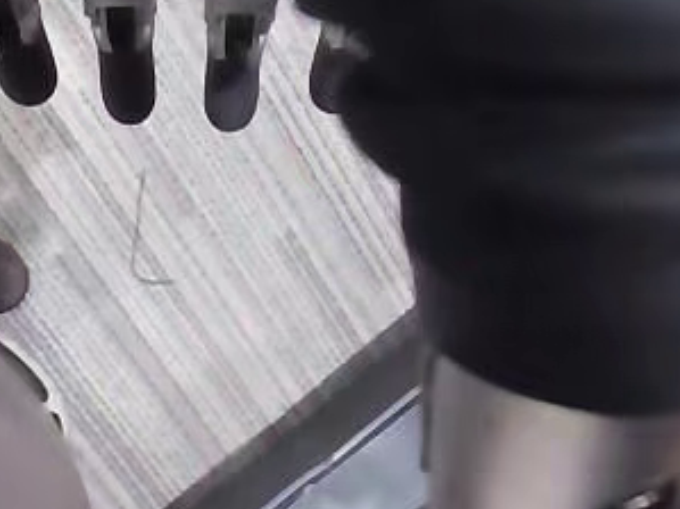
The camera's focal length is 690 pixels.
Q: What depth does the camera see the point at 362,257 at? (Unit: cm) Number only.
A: 70.4
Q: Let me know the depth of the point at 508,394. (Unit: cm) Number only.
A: 7.9
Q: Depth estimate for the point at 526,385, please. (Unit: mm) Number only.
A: 77
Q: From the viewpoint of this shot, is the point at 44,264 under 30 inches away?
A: Yes
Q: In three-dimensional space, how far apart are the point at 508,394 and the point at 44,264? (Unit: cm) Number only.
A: 56.2
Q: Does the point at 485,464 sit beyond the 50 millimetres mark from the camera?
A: Yes
